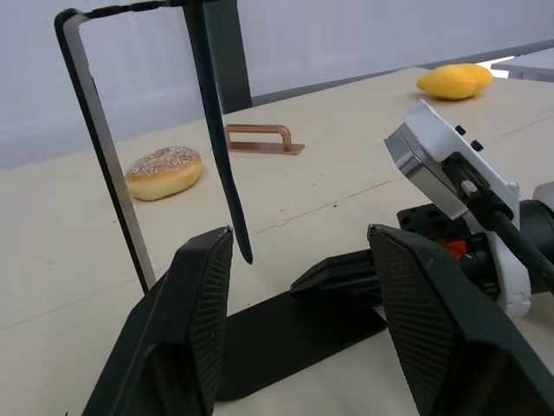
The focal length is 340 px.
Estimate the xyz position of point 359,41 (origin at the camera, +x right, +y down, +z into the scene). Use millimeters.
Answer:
(217, -426, 866)

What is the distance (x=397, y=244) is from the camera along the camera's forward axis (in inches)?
3.22

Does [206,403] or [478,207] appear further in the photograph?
[478,207]

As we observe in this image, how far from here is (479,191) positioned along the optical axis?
13.4 cm

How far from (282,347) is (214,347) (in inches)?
5.67

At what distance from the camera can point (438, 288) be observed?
0.06 m

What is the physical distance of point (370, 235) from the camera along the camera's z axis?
0.10m

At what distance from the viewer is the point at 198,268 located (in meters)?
0.07

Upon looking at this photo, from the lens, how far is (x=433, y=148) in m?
0.14

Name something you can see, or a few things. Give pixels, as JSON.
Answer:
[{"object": "strap", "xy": [221, 165]}, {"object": "stand", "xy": [103, 165]}]

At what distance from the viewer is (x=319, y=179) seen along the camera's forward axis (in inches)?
15.80

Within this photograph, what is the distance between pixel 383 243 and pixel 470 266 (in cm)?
10.4

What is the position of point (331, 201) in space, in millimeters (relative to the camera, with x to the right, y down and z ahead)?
(59, -6, 356)

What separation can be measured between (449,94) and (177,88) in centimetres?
56.5

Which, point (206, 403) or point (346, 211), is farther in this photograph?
point (346, 211)

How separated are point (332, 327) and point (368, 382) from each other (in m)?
0.04

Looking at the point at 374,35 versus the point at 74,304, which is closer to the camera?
the point at 74,304

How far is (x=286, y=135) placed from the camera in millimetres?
468
